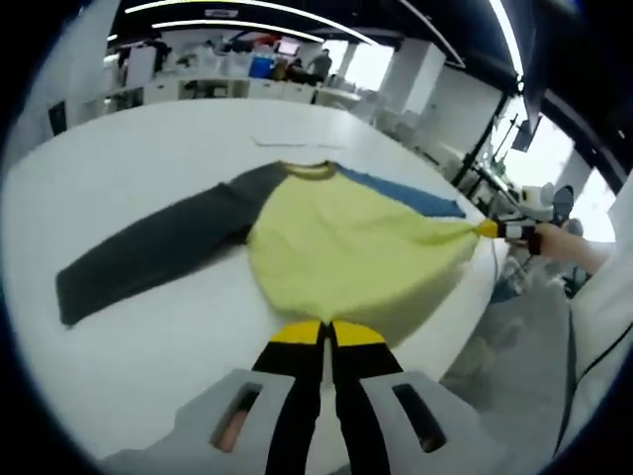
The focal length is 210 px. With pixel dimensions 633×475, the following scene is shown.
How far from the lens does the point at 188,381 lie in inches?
4.62

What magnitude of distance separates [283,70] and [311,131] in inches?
77.63

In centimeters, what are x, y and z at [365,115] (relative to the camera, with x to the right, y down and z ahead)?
(48.9, -142.2, 225.6)

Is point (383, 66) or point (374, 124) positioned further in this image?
point (383, 66)

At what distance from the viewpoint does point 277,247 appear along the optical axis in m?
0.249

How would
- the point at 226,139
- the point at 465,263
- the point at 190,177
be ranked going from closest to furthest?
the point at 190,177 → the point at 465,263 → the point at 226,139

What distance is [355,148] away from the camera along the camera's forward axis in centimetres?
65.0

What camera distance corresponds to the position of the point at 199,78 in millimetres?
1425

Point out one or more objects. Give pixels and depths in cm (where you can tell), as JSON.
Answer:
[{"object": "blue sleeve", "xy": [406, 192], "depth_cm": 51.5}, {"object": "white table", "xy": [148, 149]}, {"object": "dark grey sleeve", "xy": [148, 247], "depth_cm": 18.7}, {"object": "long-sleeved shirt", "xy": [337, 237], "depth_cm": 29.9}]

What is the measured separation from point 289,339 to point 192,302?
14.6cm

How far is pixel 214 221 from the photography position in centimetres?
25.2

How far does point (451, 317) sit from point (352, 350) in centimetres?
26.7

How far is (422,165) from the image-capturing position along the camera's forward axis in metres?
0.806

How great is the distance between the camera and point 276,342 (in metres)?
0.086

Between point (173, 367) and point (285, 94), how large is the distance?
100.00 inches

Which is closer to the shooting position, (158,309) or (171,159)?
(158,309)

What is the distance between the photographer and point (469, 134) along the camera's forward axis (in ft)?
10.912

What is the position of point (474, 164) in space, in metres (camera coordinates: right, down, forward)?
(0.737, -0.332, 0.811)
